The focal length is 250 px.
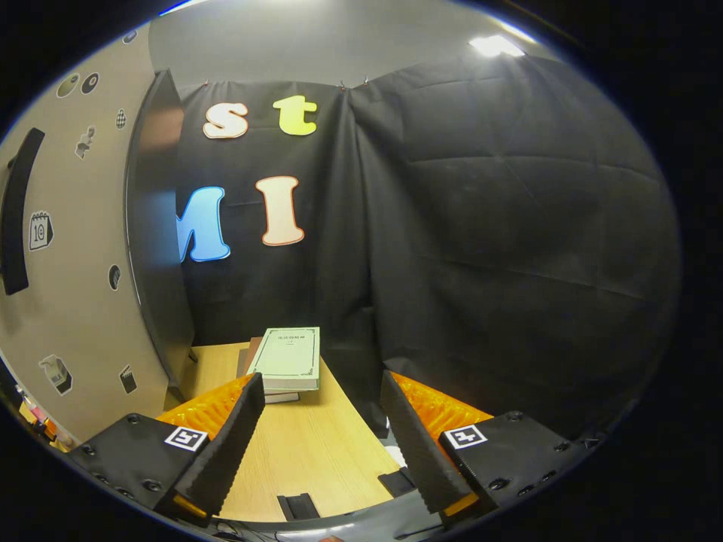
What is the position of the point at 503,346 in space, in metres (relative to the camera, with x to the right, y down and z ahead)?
(0.424, 0.239, 0.582)

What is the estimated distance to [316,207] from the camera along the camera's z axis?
877mm

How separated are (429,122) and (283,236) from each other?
0.70 m

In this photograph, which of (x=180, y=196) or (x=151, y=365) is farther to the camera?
(x=180, y=196)

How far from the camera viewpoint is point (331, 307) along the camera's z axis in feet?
3.03

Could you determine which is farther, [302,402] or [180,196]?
[180,196]

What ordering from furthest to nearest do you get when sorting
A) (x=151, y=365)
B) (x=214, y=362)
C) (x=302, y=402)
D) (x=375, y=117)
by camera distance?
1. (x=375, y=117)
2. (x=214, y=362)
3. (x=302, y=402)
4. (x=151, y=365)

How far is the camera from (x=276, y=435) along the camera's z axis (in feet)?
1.16

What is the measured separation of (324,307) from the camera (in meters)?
0.92

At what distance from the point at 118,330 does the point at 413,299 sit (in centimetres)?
76.6

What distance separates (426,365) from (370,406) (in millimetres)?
416

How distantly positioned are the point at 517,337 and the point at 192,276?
1055 mm

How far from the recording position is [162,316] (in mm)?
347

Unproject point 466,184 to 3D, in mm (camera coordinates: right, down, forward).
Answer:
(312, -280, 607)

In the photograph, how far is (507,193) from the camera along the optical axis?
1.758ft

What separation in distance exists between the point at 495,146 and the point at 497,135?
0.04 m

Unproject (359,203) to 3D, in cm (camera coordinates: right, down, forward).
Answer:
(-0.1, -28.1, 85.7)

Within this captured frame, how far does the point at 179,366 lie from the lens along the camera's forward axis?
0.38 metres

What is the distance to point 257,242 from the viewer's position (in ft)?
2.60

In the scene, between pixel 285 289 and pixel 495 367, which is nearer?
pixel 495 367

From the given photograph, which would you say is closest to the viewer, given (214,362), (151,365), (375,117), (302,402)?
(151,365)

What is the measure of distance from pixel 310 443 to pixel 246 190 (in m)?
0.89

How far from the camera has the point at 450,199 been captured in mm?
649
